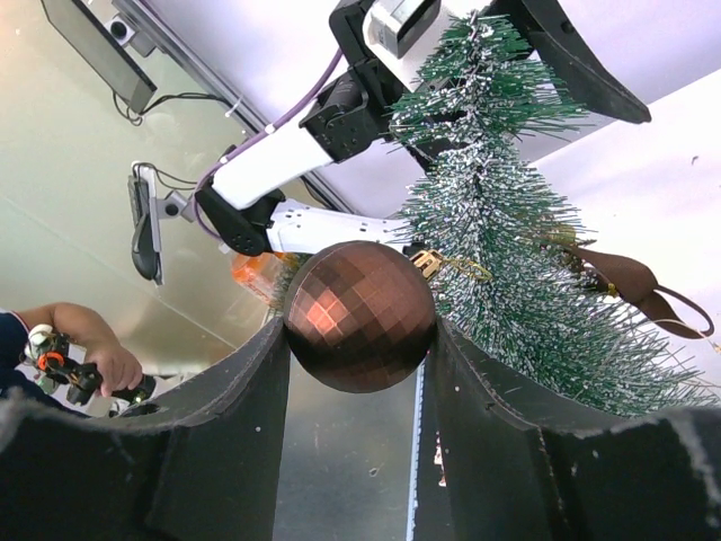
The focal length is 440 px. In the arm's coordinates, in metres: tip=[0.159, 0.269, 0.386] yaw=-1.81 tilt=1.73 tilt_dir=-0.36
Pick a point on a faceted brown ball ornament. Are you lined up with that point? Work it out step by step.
Faceted brown ball ornament: at (358, 316)
Spot straight below the gripper: (361, 323)
Offset right in the image ≈ 0.011 m
Offset up in the image ≈ -0.015 m
Image right, in the arm's axes = (cos(yaw), sin(yaw)) = (cos(-1.81), sin(-1.81)) = (-0.237, -0.972)
Image up, in the arm's axes = (-sin(yaw), cos(yaw)) = (0.972, -0.237)
Move = offset right · image right + offset up · image up = 0.011 · (-0.237, -0.972) + (-0.015) · (0.972, -0.237) = (-0.017, -0.007) m
Target = tip + move = (0.159, 0.269) + (-0.017, -0.007) = (0.142, 0.262) m
Distance to move = √((-0.017)² + (-0.007)²) = 0.018 m
Lined up (within 0.02 m)? 0.018 < 0.02, so yes
